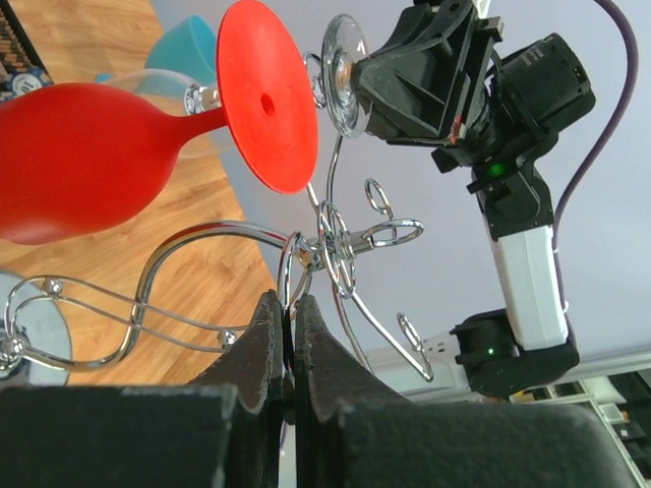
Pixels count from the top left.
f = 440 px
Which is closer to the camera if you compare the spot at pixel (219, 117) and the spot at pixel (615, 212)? The spot at pixel (219, 117)
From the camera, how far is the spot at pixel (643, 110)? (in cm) 73.5 cm
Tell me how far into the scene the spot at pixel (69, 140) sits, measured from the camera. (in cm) 18.7 cm
